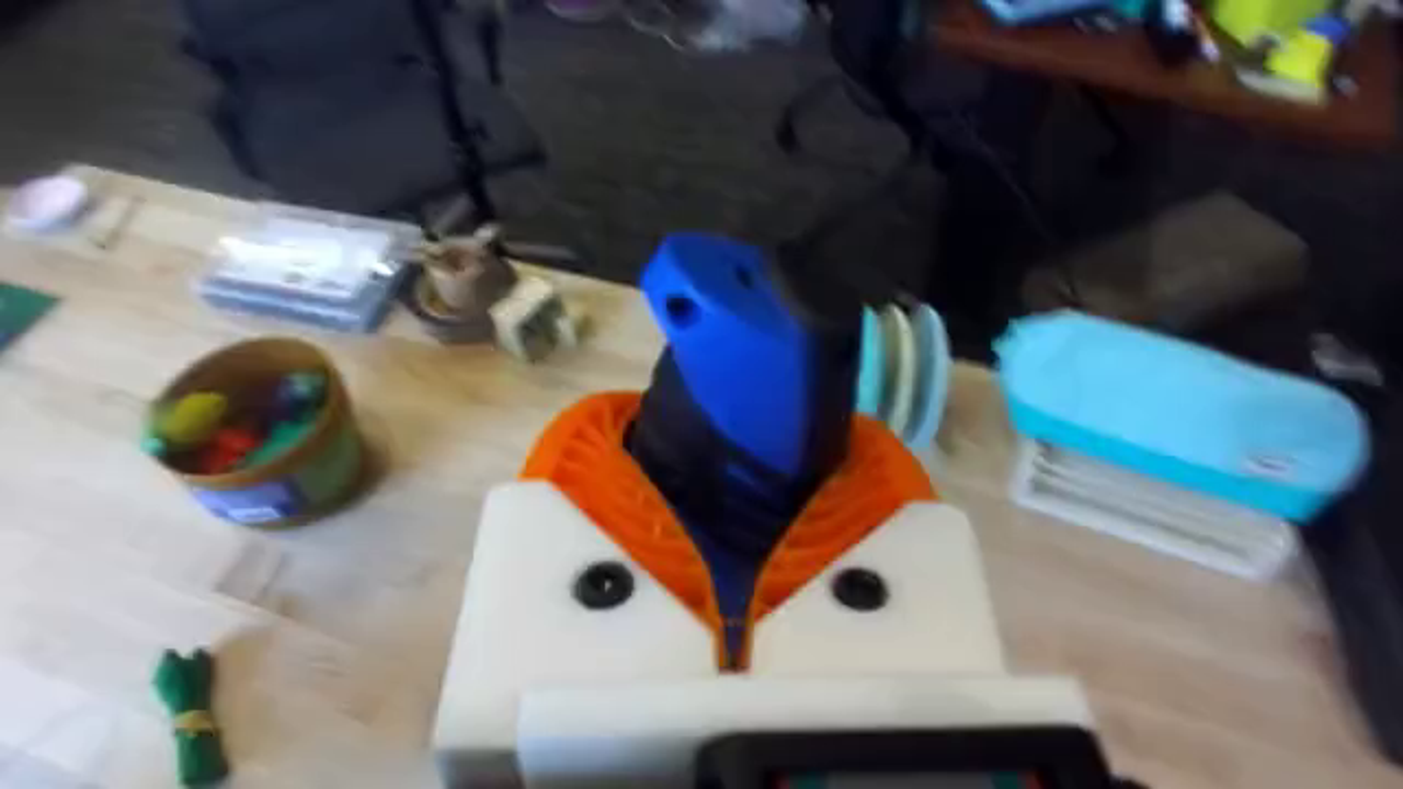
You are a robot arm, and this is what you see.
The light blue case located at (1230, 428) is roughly 10 cm across.
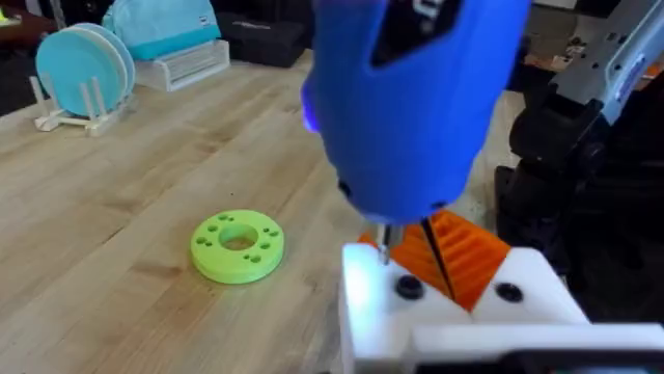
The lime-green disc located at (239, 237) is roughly 8 cm across.
